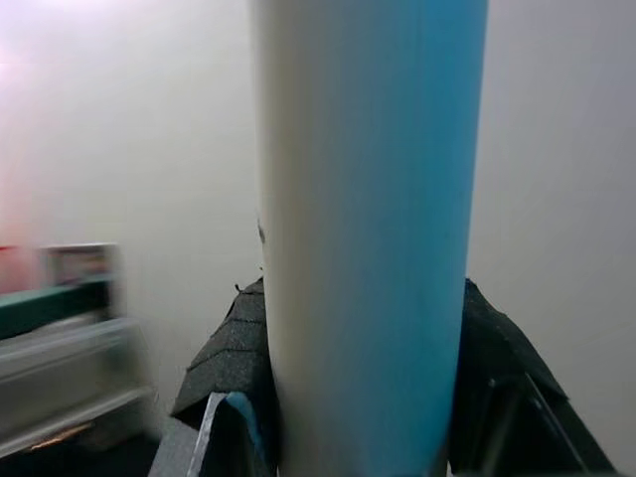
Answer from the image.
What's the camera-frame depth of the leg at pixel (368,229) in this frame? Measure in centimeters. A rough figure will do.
~6 centimeters
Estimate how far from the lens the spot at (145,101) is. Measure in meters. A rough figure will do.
~0.75 meters
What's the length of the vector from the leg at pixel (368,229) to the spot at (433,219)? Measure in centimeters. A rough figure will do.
~1 centimeter
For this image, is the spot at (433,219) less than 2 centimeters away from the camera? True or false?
false
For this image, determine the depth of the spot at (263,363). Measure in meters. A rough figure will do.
~0.06 meters
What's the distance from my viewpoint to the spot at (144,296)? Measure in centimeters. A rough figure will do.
~80 centimeters
